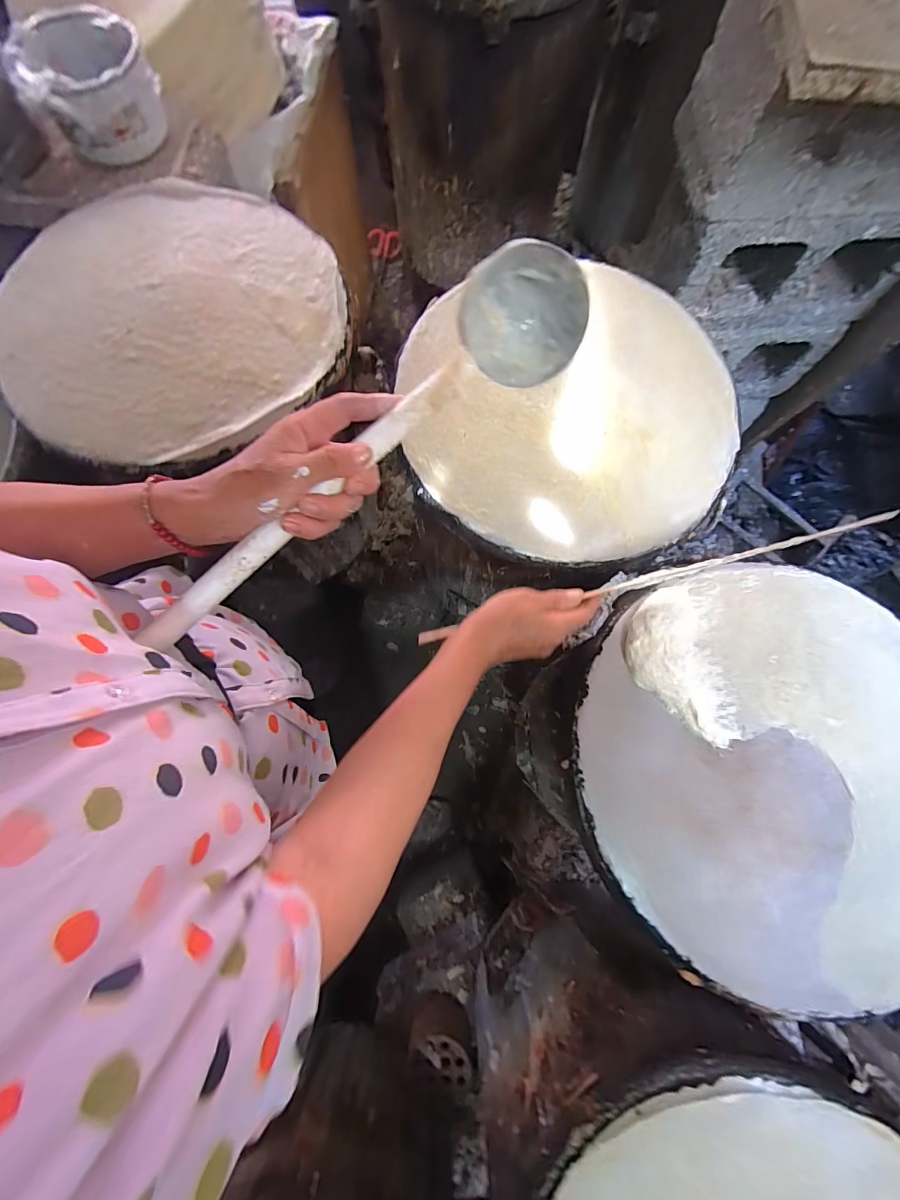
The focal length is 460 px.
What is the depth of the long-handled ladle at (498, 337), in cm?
31.7
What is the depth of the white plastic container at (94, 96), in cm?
60.4
